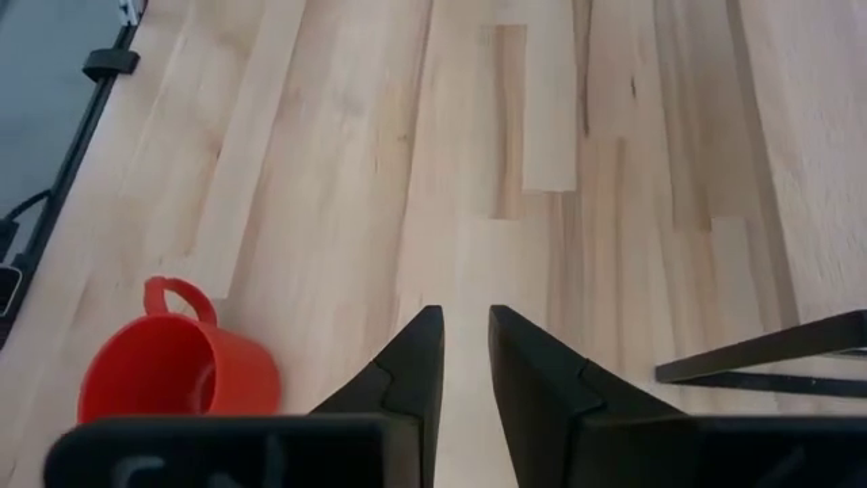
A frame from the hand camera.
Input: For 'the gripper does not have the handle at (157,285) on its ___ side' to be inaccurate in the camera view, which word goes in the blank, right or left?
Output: left
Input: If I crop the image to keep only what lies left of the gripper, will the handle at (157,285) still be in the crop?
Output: yes
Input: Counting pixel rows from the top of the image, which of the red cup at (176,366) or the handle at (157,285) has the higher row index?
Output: the red cup
